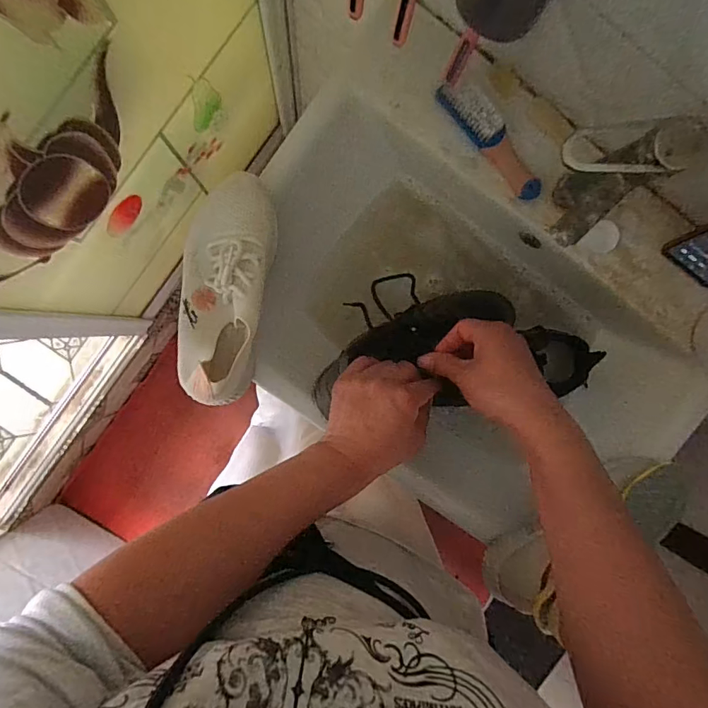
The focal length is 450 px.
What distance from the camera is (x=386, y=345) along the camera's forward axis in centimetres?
47.4

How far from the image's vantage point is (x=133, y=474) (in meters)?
1.398

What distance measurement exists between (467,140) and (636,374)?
0.391m

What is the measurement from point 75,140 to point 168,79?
0.516ft

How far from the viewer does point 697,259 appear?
518 millimetres

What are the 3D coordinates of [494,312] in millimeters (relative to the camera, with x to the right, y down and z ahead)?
(172, -50, 545)

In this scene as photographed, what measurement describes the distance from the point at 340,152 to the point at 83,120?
0.289m

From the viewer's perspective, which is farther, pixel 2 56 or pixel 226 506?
pixel 2 56

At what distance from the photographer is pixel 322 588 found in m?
0.338

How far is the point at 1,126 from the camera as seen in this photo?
40.9cm

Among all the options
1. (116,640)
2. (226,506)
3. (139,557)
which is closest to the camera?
(116,640)

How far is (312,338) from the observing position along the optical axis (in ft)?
2.084

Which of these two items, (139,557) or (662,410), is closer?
(139,557)

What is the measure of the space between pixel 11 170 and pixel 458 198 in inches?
20.37

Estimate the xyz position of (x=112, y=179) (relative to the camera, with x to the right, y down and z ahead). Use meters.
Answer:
(-0.325, -0.235, 0.603)

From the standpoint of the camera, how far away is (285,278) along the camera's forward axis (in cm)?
61.5

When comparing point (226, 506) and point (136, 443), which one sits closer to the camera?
point (226, 506)

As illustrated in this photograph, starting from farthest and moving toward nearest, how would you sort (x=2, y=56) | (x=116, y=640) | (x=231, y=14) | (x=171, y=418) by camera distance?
(x=171, y=418) > (x=231, y=14) > (x=2, y=56) > (x=116, y=640)

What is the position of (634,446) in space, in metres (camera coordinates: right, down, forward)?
(0.385, 0.127, 0.614)

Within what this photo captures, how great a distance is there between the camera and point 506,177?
523mm

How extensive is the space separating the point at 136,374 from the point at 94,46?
3.436 feet

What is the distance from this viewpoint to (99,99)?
490mm

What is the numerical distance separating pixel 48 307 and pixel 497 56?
713mm
